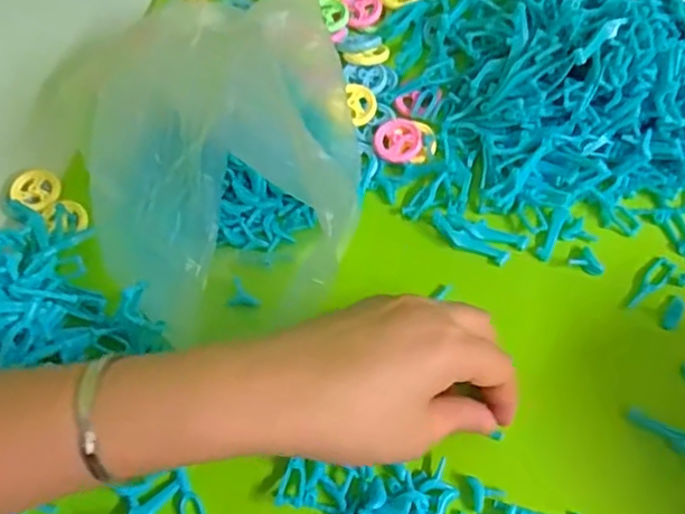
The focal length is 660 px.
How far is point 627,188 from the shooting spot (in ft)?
1.243

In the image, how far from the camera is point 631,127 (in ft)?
1.218

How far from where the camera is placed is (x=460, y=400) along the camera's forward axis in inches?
12.23

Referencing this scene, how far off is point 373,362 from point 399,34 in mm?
257

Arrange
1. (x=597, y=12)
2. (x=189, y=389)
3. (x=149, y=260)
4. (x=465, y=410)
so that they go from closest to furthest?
(x=189, y=389), (x=465, y=410), (x=149, y=260), (x=597, y=12)

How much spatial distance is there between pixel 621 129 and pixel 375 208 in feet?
0.494

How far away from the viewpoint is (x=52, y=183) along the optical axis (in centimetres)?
43.5

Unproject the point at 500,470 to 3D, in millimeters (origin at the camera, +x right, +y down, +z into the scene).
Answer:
(89, 120, 353)

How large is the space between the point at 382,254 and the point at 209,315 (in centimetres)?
10.3

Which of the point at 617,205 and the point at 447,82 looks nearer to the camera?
the point at 617,205

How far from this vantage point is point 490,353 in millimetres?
292

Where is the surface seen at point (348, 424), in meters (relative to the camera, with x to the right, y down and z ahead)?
(0.003, 0.070, 0.268)

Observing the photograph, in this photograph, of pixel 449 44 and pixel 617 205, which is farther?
pixel 449 44

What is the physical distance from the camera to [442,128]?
409 millimetres

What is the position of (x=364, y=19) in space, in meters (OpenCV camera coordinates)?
(0.016, -0.155, 0.447)

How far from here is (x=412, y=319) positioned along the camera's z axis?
281mm

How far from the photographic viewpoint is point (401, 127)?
1.358 ft

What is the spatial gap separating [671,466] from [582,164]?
17.7 centimetres

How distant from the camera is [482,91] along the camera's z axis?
1.319 feet

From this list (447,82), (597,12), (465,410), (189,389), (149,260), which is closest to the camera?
(189,389)

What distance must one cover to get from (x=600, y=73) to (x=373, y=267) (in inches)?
6.64

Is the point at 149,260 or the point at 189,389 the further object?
the point at 149,260

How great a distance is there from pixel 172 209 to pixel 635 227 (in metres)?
0.254
